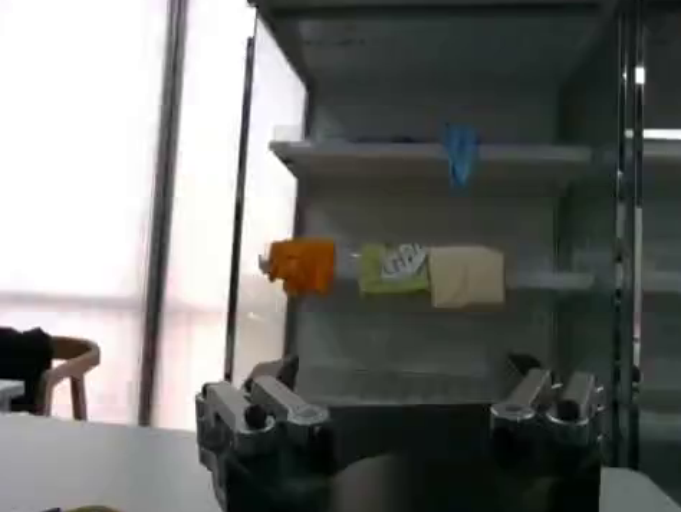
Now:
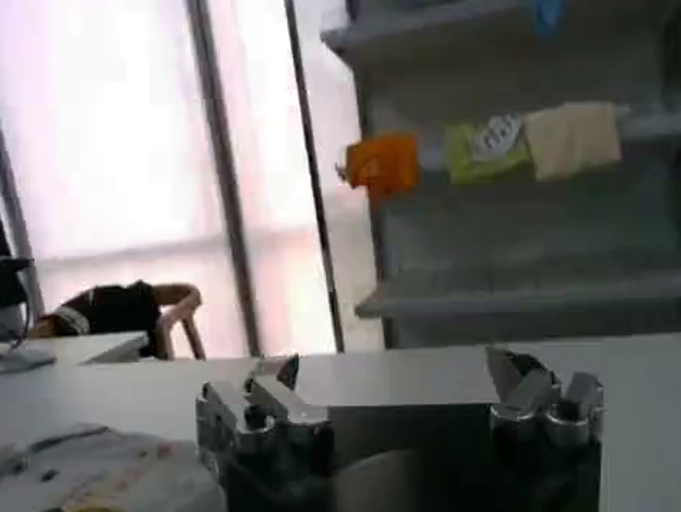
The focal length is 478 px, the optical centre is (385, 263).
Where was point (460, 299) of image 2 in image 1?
[347, 402]
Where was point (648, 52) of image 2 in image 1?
[546, 216]
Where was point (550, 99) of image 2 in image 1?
[463, 237]
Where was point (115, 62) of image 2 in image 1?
[80, 116]
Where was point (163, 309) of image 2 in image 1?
[54, 363]
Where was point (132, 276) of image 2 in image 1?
[31, 323]
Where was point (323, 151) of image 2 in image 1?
[250, 243]
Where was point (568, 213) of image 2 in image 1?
[464, 339]
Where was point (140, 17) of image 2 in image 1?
[116, 85]
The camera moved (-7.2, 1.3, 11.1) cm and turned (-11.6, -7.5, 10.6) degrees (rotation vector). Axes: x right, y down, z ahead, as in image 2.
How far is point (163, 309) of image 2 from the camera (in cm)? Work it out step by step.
Same point in image 1: (54, 363)
Lens distortion: small
With the camera's turn undone = (54, 363) rotated by (11.6, 7.5, -10.6) degrees = (160, 309)
Shift in x = 160 - 163 = -3 px, too small to triangulate
Depth by eye ~ 202.2 cm
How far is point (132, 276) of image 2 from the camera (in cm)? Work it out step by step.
Same point in image 1: (31, 323)
Lens distortion: small
With the camera's turn undone = (31, 323) rotated by (11.6, 7.5, -10.6) degrees = (131, 278)
Shift in y = 278 - 276 = 2 px, too small to triangulate
Depth by eye ~ 222.7 cm
